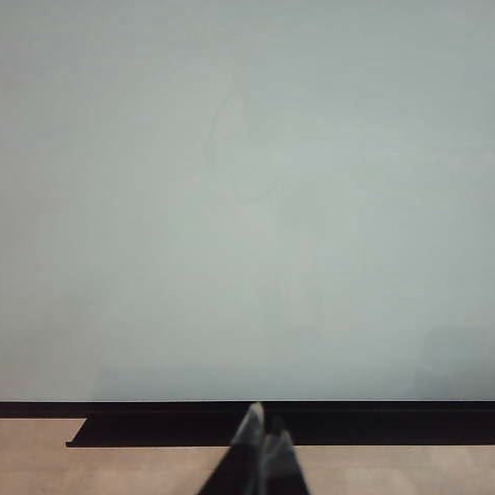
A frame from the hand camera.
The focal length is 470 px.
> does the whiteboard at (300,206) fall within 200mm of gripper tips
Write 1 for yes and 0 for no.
0
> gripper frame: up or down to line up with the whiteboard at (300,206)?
down
